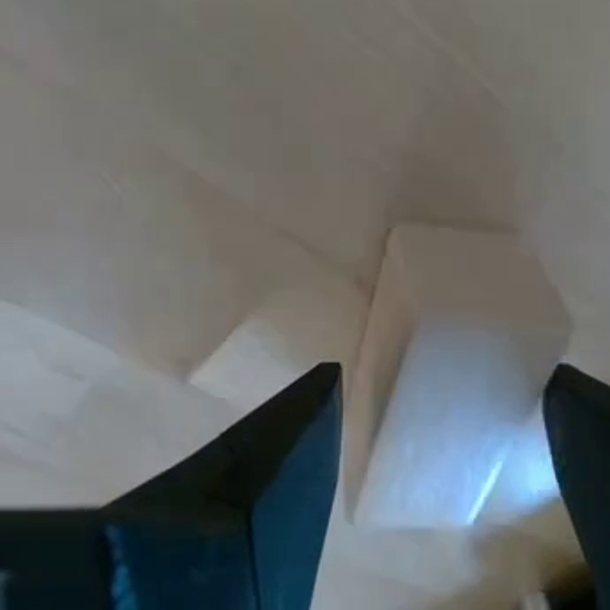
How far is the pale block at (x=469, y=327) from the end effector fingertips? ~0.018 m
